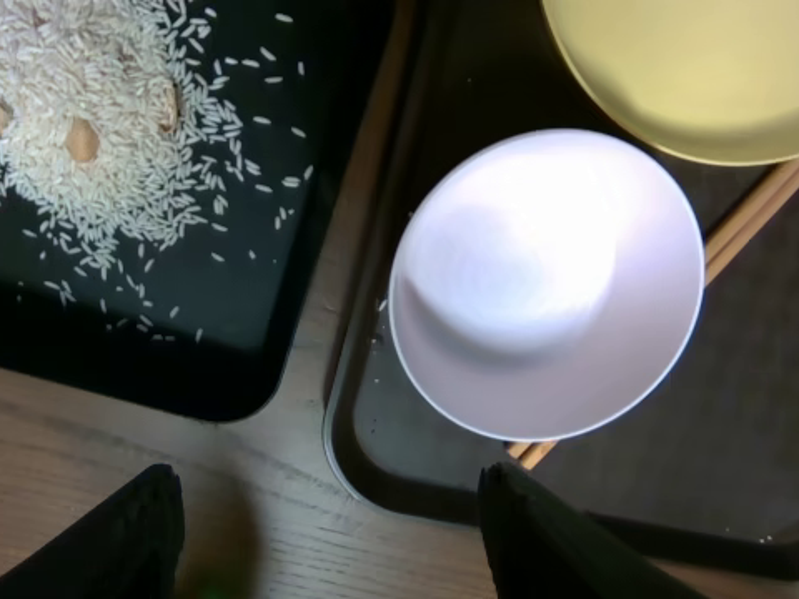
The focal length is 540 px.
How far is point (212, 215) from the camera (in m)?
0.233
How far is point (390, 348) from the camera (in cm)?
25.2
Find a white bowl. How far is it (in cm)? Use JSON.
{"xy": [546, 277], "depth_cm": 24.3}
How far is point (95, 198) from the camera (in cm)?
23.0
